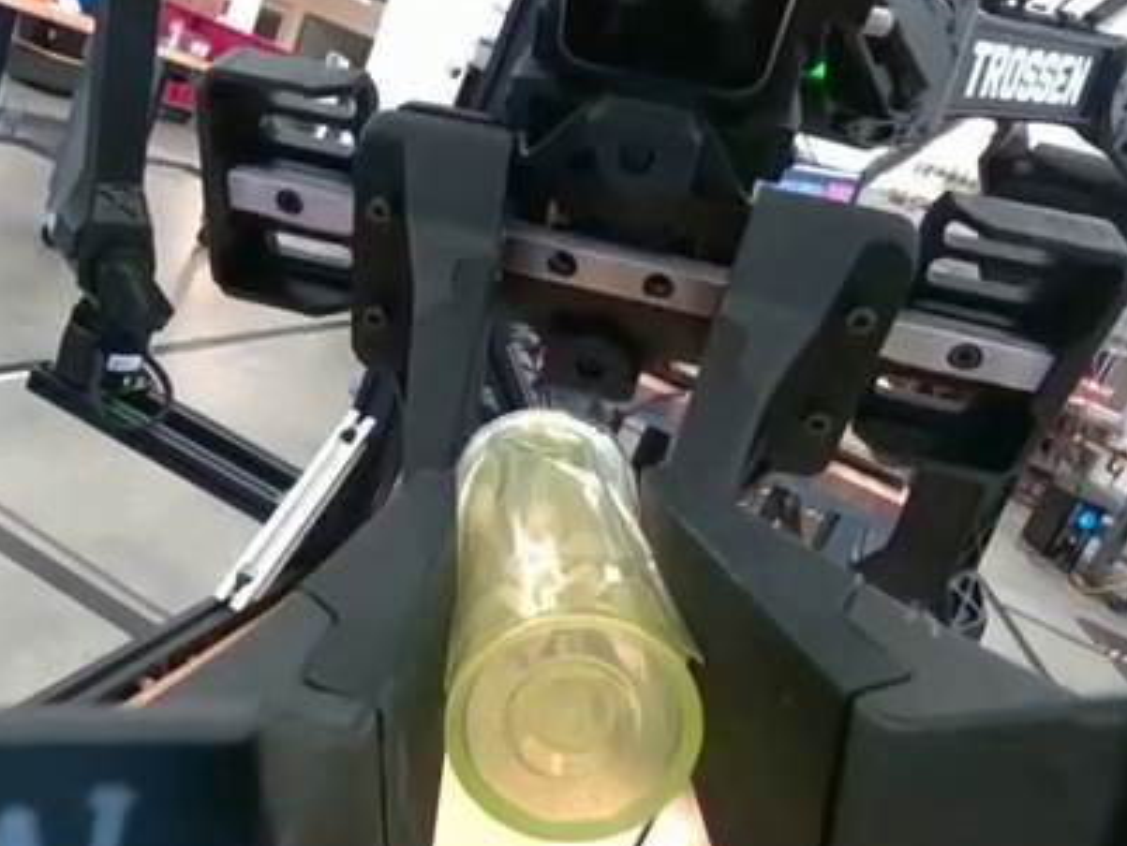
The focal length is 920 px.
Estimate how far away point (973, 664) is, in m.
0.062
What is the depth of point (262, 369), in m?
3.578
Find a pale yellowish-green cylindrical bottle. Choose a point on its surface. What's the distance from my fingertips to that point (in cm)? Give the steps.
Where the fingertips would meet: pixel (568, 514), depth ≈ 10.9 cm
Pale yellowish-green cylindrical bottle: pixel (574, 706), depth ≈ 8.1 cm
Ahead = object depth − fingertip depth = 8.1 − 10.9 = -2.8 cm
Right of the fingertips ≈ -0.2 cm
Down from the fingertips ≈ 1.2 cm
Distance = √(ahead² + right² + down²) = √((-2.8)² + (-0.2)² + 1.2²) = 3.1 cm
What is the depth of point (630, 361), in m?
0.207
